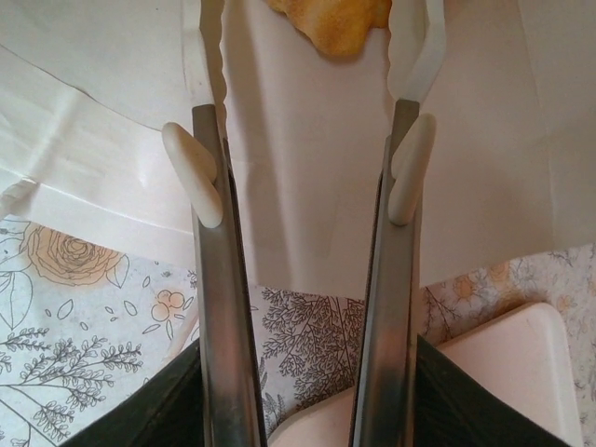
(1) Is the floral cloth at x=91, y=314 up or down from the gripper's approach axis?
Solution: Down
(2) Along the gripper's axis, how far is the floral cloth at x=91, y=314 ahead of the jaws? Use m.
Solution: 0.063m
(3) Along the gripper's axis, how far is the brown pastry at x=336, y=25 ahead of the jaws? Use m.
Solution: 0.150m
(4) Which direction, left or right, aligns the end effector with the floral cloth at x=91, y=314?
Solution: Left
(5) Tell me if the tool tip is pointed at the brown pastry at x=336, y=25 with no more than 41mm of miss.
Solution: No
